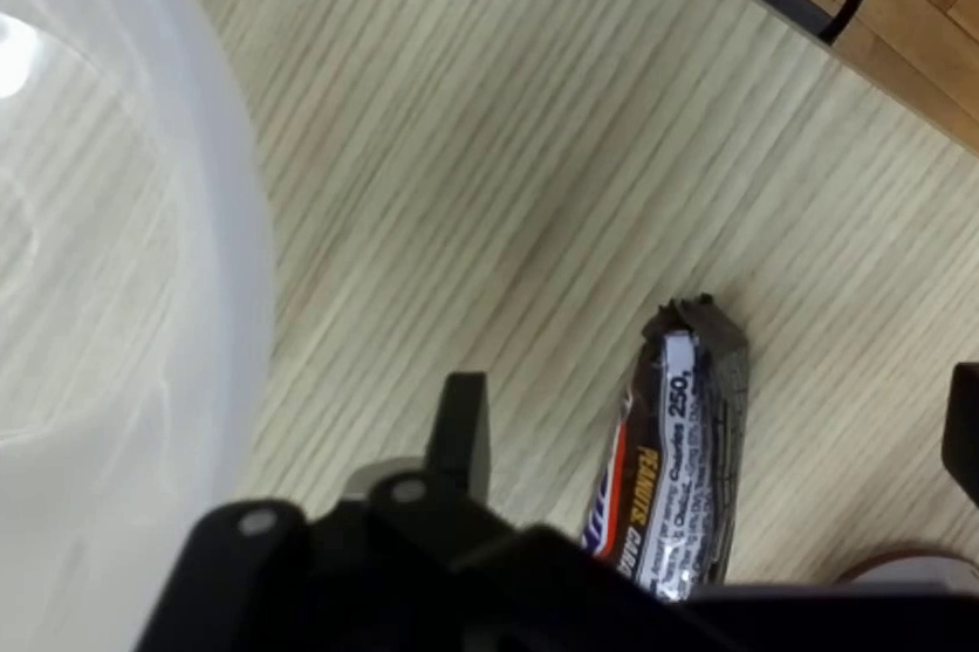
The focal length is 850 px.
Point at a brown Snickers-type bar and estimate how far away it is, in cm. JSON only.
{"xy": [672, 468], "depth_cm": 18.7}
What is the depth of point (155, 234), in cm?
20.7
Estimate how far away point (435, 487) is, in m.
0.112
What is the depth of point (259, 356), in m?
0.145
